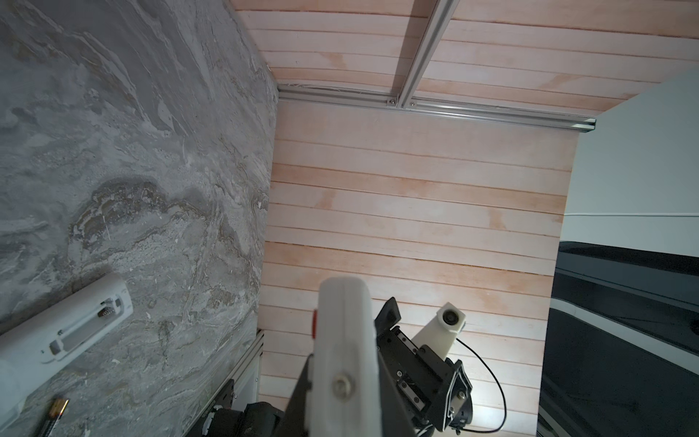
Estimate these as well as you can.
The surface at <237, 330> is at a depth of 24 in.
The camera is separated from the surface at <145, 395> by 13 in.
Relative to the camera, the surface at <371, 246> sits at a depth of 32 in.
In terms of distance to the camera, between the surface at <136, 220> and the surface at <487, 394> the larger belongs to the surface at <487, 394>.
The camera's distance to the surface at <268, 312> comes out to 33 in.
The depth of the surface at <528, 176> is 30 in.
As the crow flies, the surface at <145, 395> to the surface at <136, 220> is 9 in.
